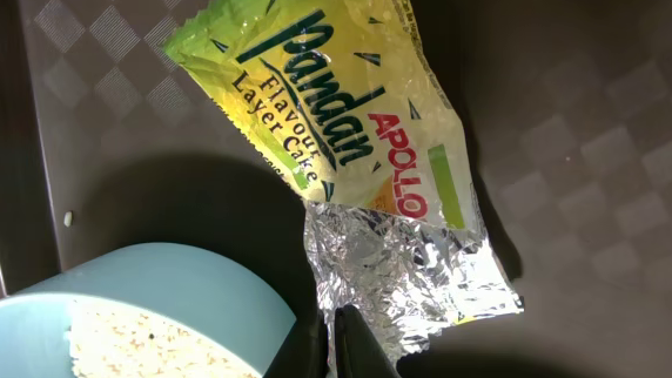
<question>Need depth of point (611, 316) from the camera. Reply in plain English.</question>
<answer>Looks like 0.131 m.</answer>
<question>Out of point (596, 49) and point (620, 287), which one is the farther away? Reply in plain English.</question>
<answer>Point (620, 287) is further.</answer>
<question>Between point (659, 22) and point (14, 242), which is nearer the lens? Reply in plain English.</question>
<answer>The closer one is point (659, 22).</answer>
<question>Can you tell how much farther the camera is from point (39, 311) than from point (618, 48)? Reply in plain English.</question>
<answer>Point (39, 311) sits 0.024 m further back.</answer>
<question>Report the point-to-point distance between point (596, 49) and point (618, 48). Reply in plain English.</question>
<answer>approx 0.005 m</answer>
